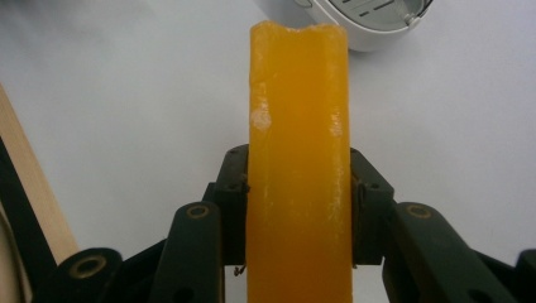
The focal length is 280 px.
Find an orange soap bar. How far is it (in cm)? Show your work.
Position in the image: (298, 229)
Opposite edges: (248, 162), (348, 162)
Size in pixels = 348 − 248 = 100 px
Real size ≈ 2.9 cm
Distance from the camera = focal length × real size ÷ size in pixels = 280 × 2.9 ÷ 100 = 8.1 cm
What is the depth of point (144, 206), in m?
0.216
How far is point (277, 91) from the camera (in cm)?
8.2
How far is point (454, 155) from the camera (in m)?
0.212
